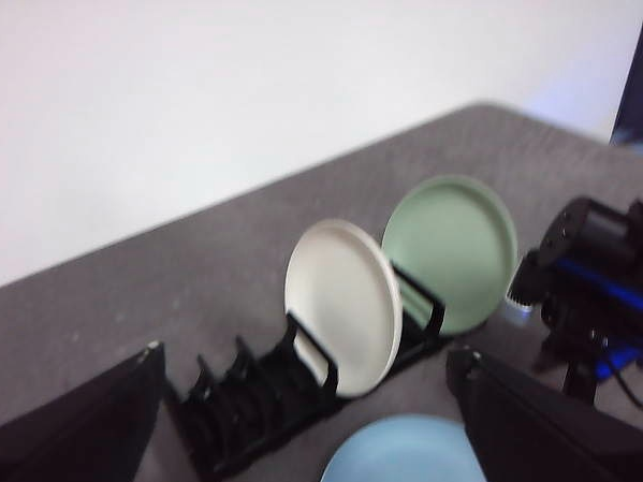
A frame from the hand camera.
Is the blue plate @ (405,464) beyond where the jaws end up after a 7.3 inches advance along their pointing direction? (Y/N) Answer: Y
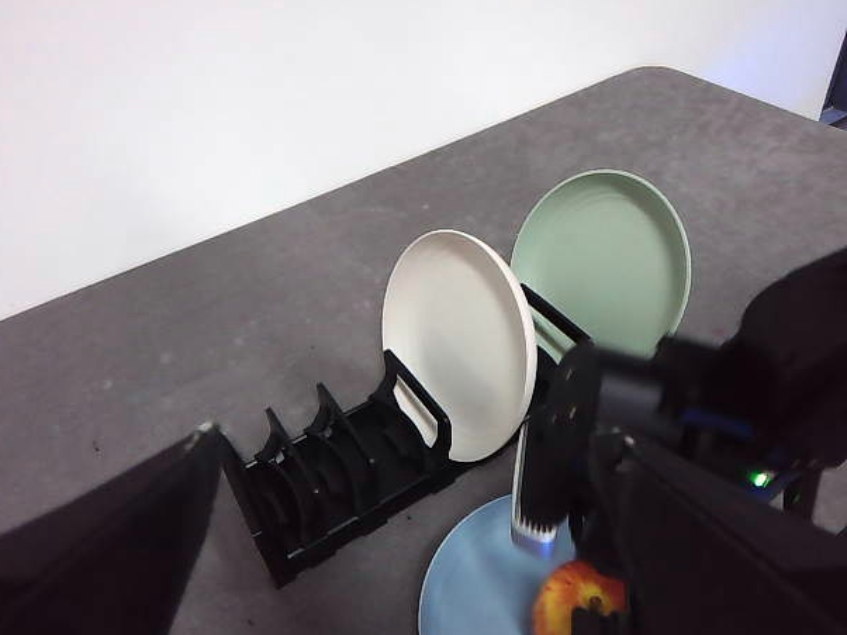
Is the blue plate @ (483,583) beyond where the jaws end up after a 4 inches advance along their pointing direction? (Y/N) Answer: Y
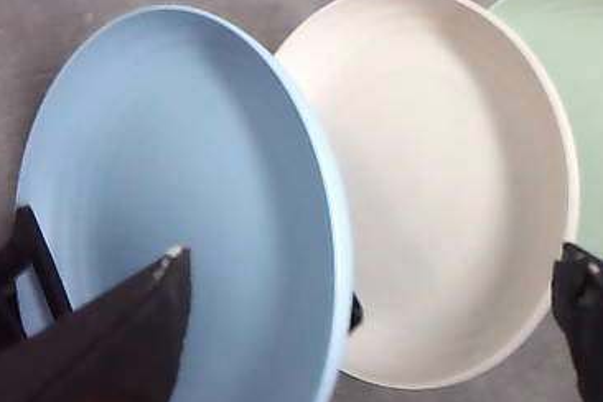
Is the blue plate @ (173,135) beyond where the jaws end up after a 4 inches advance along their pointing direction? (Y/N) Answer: Y
